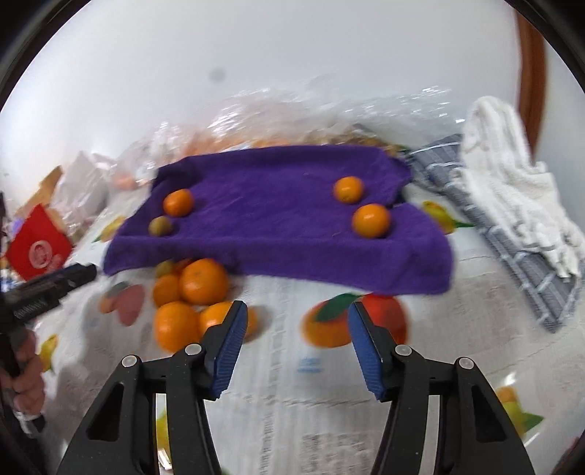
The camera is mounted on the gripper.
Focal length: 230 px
i need the depth for the spot at (396, 194) 8.8 inches
Figure out the depth difference between the spot at (161, 144) and the closer spot at (248, 271) 5.8 inches
What depth does the camera see the spot at (144, 104) at? 14.2 inches
Estimate the real-world distance between the spot at (376, 203) and the spot at (161, 144). 15.6 inches
Straight-line distance, the spot at (248, 271) to the spot at (288, 179)? 6.5 inches
